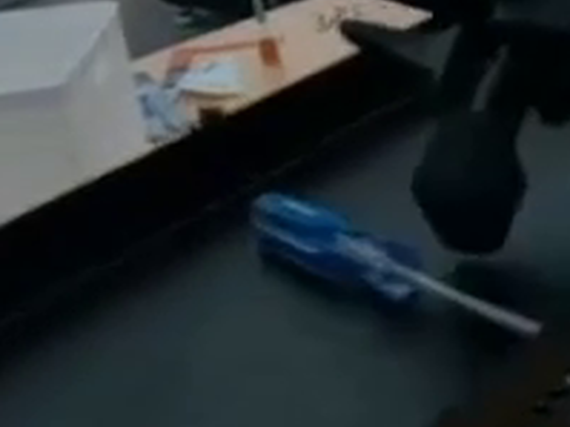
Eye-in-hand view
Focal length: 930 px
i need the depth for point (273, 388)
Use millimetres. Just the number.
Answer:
352
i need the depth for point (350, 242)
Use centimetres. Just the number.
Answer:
39.7
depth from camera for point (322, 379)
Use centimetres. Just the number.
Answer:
35.0
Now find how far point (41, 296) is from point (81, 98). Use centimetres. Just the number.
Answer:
81.7
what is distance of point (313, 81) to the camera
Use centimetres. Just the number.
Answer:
51.0
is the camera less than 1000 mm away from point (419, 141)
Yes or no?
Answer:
Yes.
